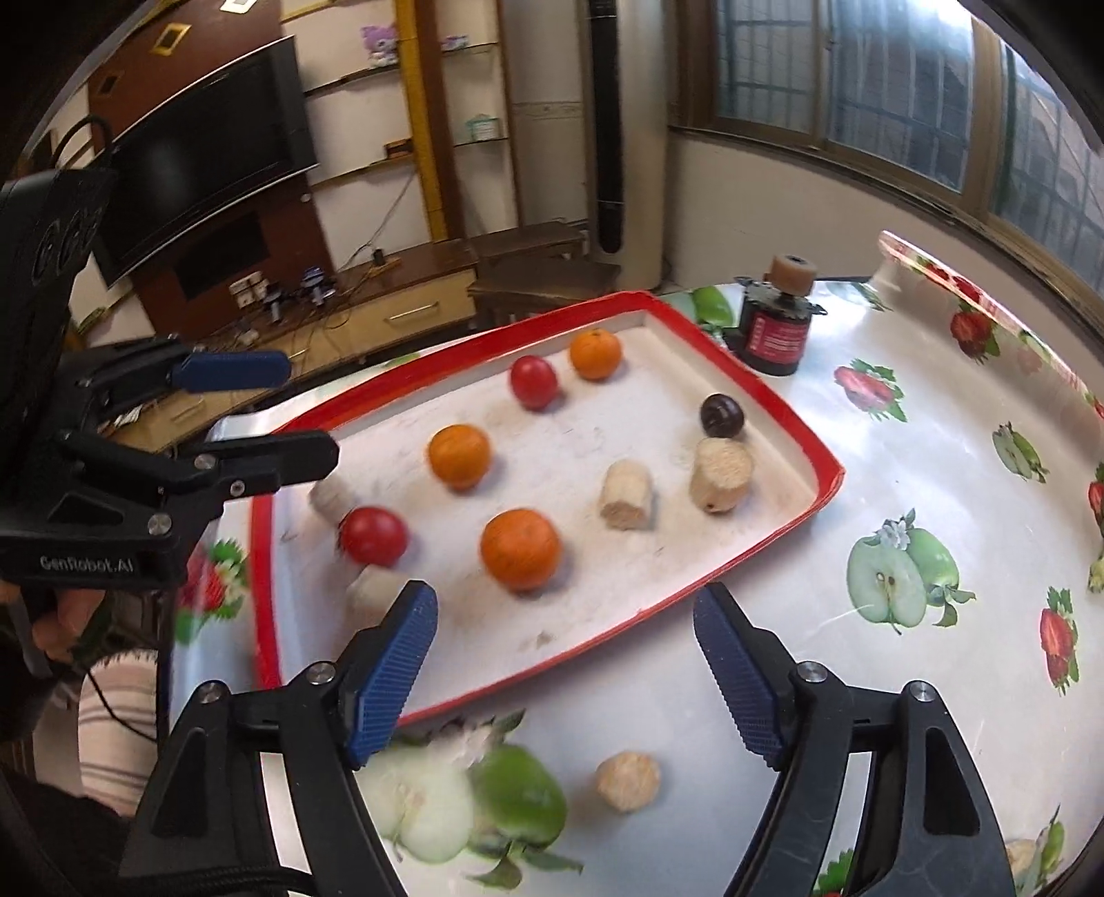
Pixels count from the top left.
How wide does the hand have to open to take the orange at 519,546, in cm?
3.5 cm
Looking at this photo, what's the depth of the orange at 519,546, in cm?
17.5 cm
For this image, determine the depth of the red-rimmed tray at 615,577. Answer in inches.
7.6 in
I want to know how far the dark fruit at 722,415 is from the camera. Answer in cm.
22.7 cm
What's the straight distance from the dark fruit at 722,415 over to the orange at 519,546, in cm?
13.6 cm
